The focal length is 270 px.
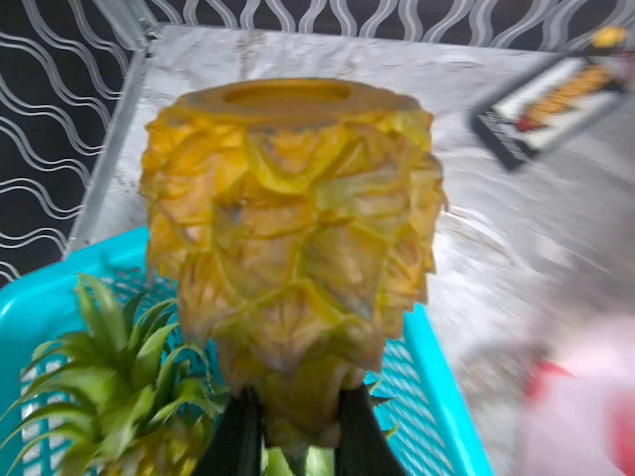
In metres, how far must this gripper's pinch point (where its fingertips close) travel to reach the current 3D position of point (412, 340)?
0.095

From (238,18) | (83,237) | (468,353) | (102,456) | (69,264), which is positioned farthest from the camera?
(238,18)

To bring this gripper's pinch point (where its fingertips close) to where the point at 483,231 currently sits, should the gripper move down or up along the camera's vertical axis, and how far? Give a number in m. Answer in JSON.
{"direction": "up", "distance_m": 0.053}

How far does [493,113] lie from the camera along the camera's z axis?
28.3 cm

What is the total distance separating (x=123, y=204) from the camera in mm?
280

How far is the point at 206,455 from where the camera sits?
0.059 meters

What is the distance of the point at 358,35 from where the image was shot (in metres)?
0.343

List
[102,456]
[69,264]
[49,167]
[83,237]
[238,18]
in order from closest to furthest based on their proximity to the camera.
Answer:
[102,456], [69,264], [49,167], [83,237], [238,18]

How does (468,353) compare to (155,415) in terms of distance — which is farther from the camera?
(468,353)

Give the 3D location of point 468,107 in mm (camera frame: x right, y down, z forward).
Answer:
(167, -137, 303)

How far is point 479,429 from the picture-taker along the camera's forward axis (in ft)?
0.784

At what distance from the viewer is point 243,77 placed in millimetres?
314

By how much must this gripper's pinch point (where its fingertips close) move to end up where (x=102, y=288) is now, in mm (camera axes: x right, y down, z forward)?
(-134, -15, 69)

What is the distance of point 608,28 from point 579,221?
21.8cm

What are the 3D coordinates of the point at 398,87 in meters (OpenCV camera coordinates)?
(0.093, -0.165, 0.310)

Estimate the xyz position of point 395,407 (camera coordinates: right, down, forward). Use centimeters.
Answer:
(5.4, 11.1, 19.6)

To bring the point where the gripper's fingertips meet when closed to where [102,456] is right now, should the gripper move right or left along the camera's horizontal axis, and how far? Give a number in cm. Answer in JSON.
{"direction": "left", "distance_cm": 10.7}

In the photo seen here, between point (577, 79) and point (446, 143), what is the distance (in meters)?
0.145

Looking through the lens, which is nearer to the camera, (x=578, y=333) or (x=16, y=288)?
(x=16, y=288)

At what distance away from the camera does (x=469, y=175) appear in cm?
28.6

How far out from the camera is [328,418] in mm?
72

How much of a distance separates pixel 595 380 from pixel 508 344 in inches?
2.75

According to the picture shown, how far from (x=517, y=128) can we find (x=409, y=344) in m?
0.246

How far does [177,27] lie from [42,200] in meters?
0.261

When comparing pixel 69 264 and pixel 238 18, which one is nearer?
pixel 69 264

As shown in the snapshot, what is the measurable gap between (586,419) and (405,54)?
373mm

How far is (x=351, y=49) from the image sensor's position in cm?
32.1
